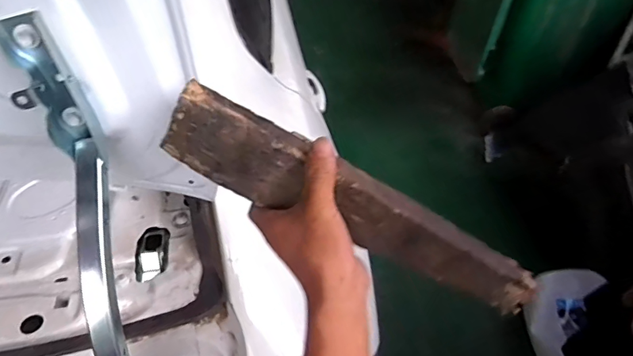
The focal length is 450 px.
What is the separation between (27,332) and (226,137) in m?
0.326

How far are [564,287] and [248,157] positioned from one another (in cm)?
154.6

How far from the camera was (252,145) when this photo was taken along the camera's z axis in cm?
37.5

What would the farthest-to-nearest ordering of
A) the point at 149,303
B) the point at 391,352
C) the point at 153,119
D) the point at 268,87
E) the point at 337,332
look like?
the point at 391,352, the point at 268,87, the point at 149,303, the point at 153,119, the point at 337,332

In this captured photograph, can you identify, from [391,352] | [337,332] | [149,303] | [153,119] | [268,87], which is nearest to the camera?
[337,332]

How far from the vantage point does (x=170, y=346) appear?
48.7 cm

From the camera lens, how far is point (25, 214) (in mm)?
583

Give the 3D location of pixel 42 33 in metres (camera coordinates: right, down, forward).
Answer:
(-0.201, -0.106, 0.321)

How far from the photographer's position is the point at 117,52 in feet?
1.165

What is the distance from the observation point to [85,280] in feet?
1.109

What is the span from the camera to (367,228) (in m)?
0.408

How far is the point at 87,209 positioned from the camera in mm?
348

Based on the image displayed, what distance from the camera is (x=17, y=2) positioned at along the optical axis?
31.0 centimetres

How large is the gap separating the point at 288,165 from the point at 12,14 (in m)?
0.229

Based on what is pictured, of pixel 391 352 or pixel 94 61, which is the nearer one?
pixel 94 61

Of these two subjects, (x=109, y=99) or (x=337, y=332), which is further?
(x=109, y=99)

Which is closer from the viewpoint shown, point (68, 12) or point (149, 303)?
point (68, 12)

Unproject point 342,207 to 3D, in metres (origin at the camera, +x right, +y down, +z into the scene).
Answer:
(0.023, 0.027, 0.400)

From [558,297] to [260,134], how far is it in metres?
1.565

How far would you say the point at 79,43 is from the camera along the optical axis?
1.114 ft

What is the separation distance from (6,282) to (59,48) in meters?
0.333

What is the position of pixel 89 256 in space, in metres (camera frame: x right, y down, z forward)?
(-0.180, 0.063, 0.342)

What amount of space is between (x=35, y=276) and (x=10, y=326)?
7.0cm
